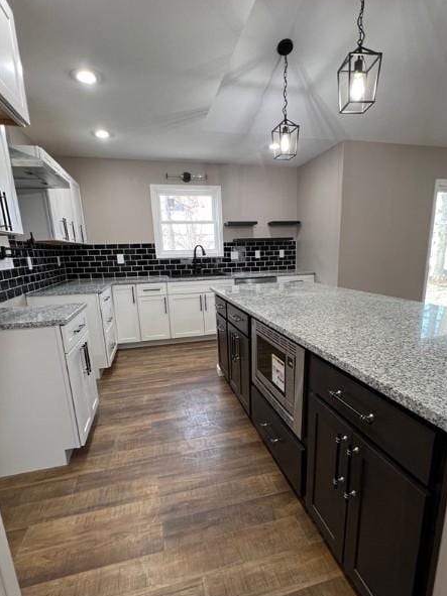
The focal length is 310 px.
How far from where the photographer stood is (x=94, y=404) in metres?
2.32

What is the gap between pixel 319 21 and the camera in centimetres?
238

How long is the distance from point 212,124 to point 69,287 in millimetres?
2294

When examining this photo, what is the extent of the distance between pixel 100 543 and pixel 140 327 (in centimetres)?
286

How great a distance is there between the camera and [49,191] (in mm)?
3124

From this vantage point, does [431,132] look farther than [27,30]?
Yes

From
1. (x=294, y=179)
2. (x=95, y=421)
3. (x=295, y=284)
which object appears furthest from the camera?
(x=294, y=179)

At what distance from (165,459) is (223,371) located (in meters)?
1.11

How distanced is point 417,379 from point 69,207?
379 centimetres

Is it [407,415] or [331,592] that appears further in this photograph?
[331,592]

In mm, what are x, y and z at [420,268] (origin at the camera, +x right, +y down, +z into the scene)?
(2721, -379, 4134)

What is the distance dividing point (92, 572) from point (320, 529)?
974 millimetres

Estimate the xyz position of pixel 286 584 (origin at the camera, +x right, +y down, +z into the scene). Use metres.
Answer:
(0.25, 1.15, 1.09)

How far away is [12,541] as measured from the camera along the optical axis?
1.37 m

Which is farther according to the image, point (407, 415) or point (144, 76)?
point (144, 76)

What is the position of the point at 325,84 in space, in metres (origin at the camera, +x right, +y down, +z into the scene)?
(0.94, -1.91, 2.95)

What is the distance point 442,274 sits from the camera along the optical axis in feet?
14.2

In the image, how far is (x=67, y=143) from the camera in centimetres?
376

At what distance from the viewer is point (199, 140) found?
12.4ft

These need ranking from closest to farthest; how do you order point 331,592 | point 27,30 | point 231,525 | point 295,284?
point 331,592 < point 231,525 < point 27,30 < point 295,284

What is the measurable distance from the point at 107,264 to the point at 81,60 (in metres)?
2.57

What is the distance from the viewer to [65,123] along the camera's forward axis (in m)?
3.21

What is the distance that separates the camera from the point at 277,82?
2.91 m
